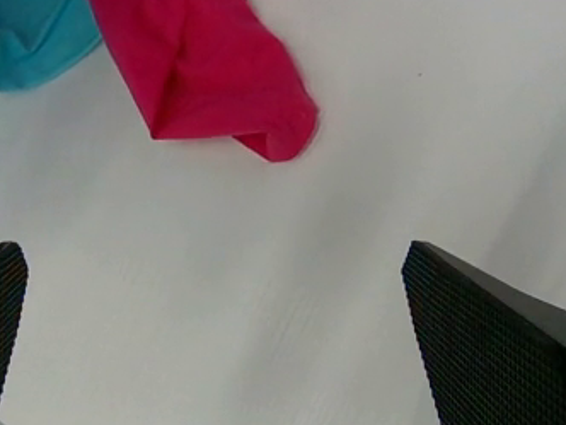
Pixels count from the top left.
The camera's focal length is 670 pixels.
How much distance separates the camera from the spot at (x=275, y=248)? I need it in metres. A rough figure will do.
around 0.36 metres
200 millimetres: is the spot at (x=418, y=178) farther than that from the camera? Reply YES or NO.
YES
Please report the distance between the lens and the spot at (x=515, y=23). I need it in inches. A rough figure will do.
around 14 inches
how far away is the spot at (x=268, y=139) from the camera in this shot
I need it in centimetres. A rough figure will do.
around 36 centimetres
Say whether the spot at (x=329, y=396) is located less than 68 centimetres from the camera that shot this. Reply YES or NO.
YES
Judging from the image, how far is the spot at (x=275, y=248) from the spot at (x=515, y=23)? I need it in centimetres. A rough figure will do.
around 17 centimetres
